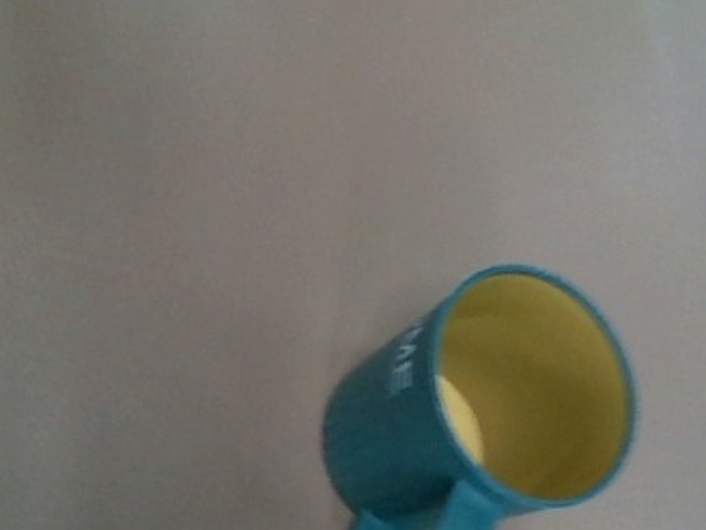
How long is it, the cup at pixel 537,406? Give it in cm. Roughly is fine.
approx. 10 centimetres
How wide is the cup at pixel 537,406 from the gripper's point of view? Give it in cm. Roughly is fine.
approx. 6 centimetres
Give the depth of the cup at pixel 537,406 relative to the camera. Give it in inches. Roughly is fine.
approx. 11 inches
